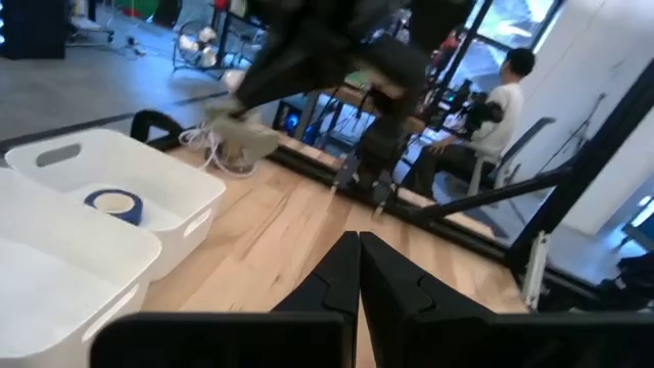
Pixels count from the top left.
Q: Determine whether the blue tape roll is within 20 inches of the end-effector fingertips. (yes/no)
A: Yes.
